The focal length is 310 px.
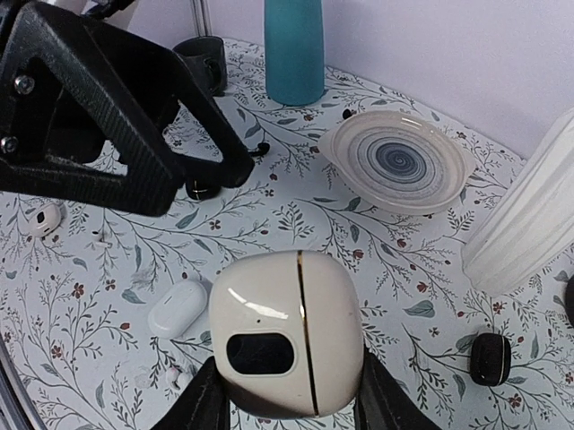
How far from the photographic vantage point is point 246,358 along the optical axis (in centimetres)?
7.7

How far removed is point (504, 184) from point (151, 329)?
0.49 metres

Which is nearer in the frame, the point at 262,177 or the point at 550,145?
the point at 550,145

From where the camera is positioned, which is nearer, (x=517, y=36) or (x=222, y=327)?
(x=222, y=327)

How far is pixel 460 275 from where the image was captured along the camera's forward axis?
0.974 ft

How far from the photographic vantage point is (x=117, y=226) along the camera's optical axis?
341 mm

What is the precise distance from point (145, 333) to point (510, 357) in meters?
0.36

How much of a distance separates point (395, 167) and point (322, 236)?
0.14 metres

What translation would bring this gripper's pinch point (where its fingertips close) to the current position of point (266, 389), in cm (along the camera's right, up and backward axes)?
(-0.7, 0.3, 1.8)

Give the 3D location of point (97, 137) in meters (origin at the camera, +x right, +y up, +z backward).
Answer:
(-0.095, 0.038, -0.129)

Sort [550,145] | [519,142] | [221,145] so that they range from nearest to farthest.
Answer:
1. [221,145]
2. [550,145]
3. [519,142]

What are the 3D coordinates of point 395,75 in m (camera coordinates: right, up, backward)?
(0.192, 0.247, -0.490)

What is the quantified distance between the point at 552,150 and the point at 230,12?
2.300ft

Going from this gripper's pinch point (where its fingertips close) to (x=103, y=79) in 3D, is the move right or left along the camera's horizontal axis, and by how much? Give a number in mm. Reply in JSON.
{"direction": "left", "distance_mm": 53}

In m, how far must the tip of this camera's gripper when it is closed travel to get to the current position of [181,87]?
0.14

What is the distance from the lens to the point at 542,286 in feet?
0.92

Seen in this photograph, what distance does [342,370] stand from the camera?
0.08 metres

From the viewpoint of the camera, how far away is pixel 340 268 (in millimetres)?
85

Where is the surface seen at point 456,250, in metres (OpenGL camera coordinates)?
(0.195, -0.043, -0.315)

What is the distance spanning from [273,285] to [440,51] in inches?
19.50

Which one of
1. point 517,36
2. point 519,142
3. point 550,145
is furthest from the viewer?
point 519,142

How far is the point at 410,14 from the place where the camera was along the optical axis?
392 mm

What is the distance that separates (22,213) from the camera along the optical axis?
0.35 meters

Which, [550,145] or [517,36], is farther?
[517,36]

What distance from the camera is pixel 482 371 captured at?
0.714ft

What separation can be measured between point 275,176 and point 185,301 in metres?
0.19

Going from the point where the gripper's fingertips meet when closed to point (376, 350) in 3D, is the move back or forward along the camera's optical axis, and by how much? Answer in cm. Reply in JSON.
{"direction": "forward", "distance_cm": 16.3}
